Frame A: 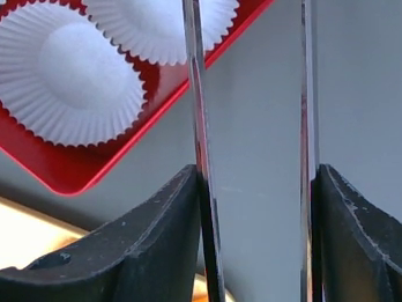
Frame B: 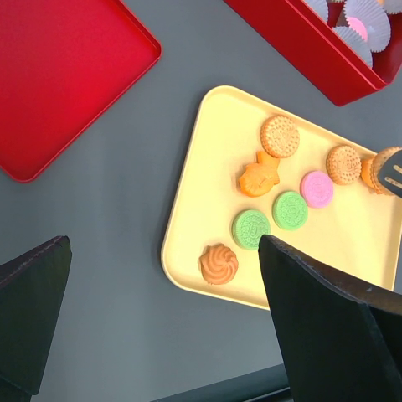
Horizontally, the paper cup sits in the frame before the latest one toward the left.
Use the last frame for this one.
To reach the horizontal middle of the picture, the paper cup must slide left.
